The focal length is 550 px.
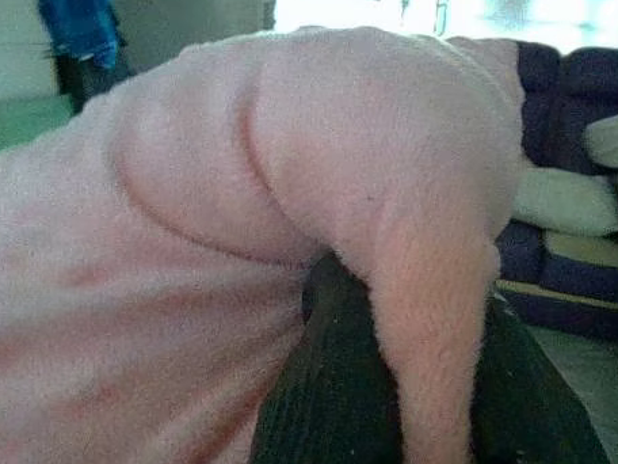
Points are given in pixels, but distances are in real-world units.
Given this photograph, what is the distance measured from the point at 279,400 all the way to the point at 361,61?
0.05 m

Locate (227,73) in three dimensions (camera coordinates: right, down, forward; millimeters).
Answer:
(-16, -31, 109)

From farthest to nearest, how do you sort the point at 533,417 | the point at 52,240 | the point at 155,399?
the point at 52,240 > the point at 155,399 > the point at 533,417

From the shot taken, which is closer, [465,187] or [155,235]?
[465,187]

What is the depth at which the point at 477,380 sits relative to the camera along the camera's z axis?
2.36 inches

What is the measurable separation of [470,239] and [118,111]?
93 millimetres

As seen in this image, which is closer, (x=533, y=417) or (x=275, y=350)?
(x=533, y=417)

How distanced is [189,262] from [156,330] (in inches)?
0.54

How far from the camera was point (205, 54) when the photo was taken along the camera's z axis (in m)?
0.12

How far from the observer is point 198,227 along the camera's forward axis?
106mm

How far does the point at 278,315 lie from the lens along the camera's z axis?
0.10 m

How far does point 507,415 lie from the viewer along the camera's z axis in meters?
0.06

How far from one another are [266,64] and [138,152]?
32 mm

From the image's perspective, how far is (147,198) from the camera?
0.11 meters

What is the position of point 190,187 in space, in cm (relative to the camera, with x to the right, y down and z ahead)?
(-2.2, -0.8, 10.5)

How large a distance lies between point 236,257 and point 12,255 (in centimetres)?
5.0

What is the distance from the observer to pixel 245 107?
0.10 m

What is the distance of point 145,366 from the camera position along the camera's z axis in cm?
9.7

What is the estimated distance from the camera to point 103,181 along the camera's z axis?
117 mm

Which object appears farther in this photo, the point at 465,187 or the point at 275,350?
the point at 275,350

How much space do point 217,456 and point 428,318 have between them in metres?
0.05

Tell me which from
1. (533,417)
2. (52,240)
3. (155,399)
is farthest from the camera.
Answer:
(52,240)

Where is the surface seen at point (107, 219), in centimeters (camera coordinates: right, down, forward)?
(-4.0, -0.2, 11.3)
